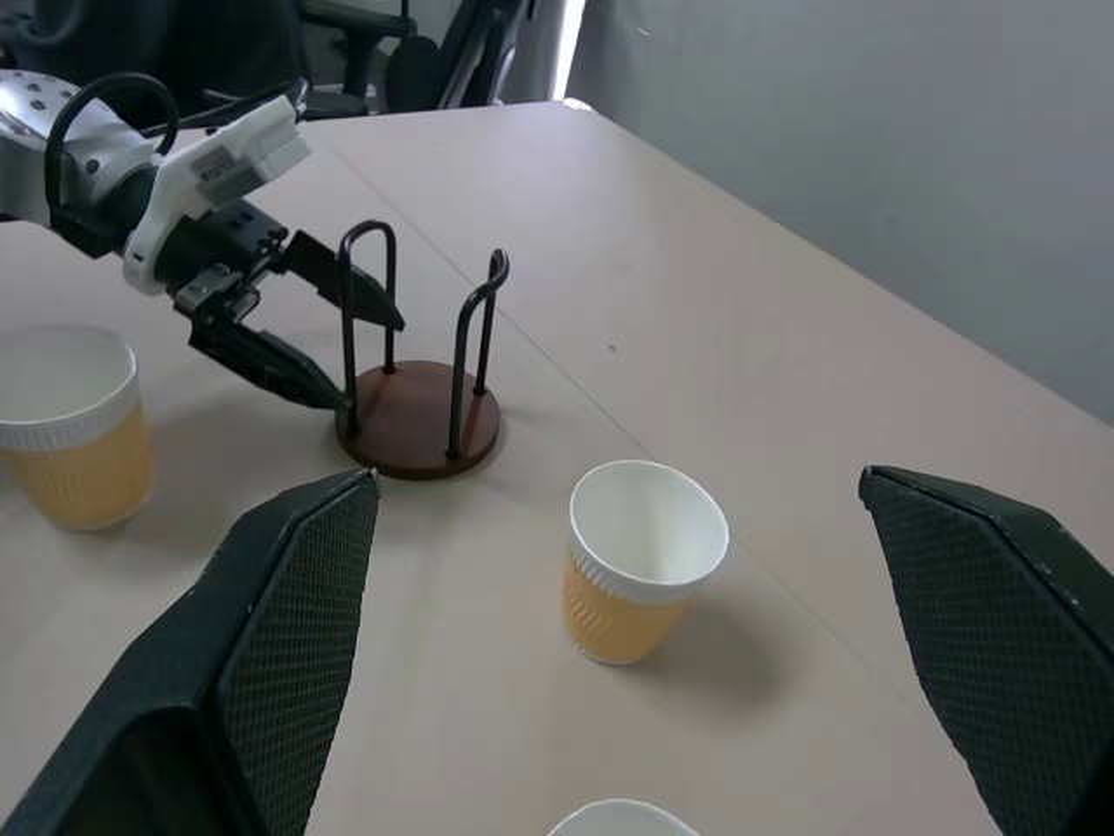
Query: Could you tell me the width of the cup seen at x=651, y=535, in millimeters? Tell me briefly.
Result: Roughly 65 mm.
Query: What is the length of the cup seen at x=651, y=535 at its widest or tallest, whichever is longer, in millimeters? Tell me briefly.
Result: Roughly 96 mm at its longest.
